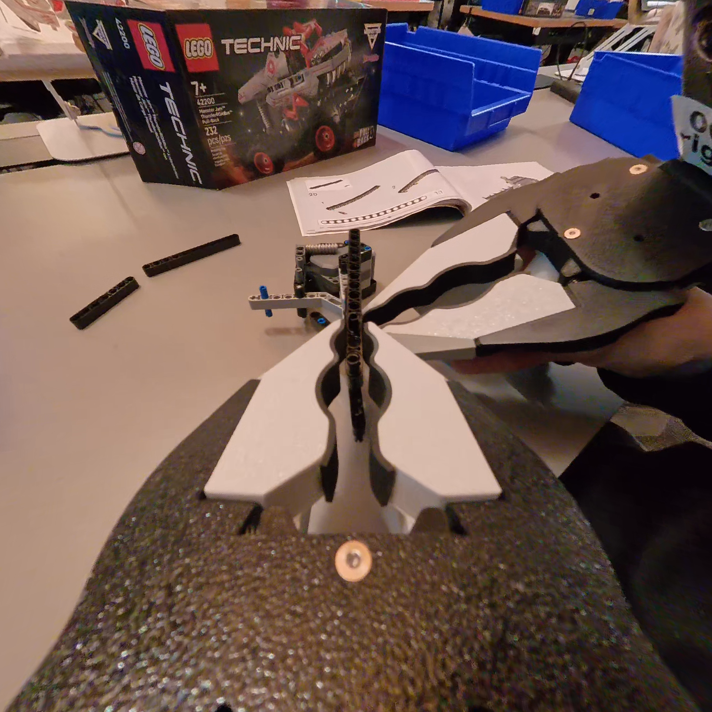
Could you work out the distance between the grey table at [115, 385] and the open instruction booklet at [377, 193] in centimetres?
32.3 centimeters.
Could you work out the distance between the spot at [31, 634] and the partly built chassis at [327, 277] in centimetres?
22.7 centimeters.
Could you work out the distance between the spot at [408, 109] and the long black beam at [354, 308] in centimetres?
49.6 centimeters.
Could you work out the distance between the spot at [557, 260] and the spot at [482, 283] in centimetres?
3.6 centimeters.
Could you work out the distance between the spot at [59, 504] and the spot at [383, 16] in centimetres?
55.2 centimeters.
